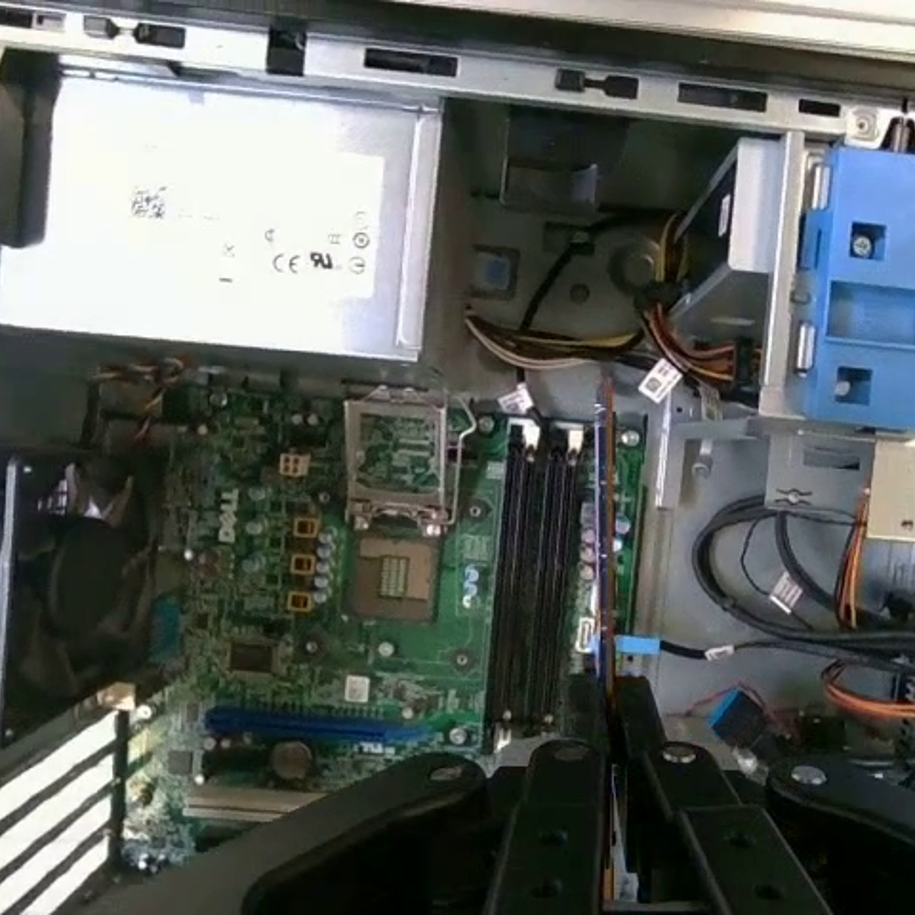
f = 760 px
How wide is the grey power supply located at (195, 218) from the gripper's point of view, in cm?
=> Around 7.7 centimetres
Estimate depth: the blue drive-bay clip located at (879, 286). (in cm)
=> Around 22.5 centimetres
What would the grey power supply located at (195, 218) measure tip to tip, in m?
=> Around 0.117 metres
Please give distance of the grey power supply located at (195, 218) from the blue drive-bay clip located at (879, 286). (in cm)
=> Around 20.7 centimetres
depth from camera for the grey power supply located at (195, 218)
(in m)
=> Around 0.227 metres
